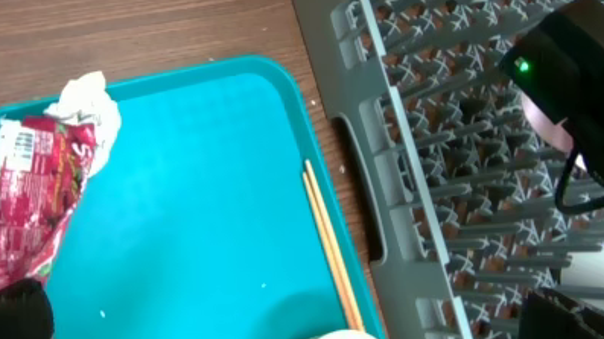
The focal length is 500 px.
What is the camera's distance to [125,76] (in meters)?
0.441

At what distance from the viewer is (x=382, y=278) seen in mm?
508

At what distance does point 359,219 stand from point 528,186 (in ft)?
0.799

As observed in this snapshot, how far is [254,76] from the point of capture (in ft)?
1.618

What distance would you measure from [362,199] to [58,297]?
299 millimetres

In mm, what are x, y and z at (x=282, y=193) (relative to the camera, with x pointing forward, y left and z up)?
(487, 20, -23)

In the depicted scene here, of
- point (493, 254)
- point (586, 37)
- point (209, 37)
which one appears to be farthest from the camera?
point (493, 254)

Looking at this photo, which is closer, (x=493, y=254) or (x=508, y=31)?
(x=493, y=254)

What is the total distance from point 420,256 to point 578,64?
216 millimetres

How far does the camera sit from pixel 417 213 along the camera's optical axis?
45.1 centimetres

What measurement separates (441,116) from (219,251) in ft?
0.984

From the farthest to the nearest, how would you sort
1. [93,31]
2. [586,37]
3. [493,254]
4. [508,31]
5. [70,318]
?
[508,31]
[493,254]
[93,31]
[70,318]
[586,37]

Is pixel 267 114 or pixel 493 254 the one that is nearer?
pixel 267 114

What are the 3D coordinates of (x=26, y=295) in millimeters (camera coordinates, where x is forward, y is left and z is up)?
(88, 49, -22)

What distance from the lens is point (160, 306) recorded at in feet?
1.388

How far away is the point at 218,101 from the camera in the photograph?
0.472m

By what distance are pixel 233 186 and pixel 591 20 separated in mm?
313

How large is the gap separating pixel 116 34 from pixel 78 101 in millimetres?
102

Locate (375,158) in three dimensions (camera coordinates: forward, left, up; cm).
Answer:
(47.8, -6.9, 1.1)

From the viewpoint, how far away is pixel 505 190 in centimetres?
59.6

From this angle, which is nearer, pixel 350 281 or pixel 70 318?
pixel 70 318

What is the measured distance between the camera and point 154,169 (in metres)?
0.437

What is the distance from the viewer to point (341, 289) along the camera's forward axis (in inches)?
19.55
